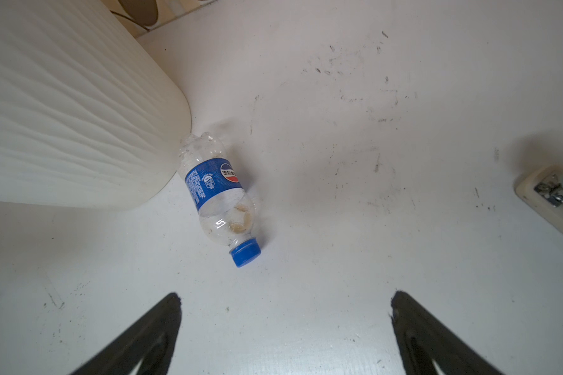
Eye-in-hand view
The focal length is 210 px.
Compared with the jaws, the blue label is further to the left in the image.
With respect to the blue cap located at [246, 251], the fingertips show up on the right side of the frame.
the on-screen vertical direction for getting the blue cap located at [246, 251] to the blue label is up
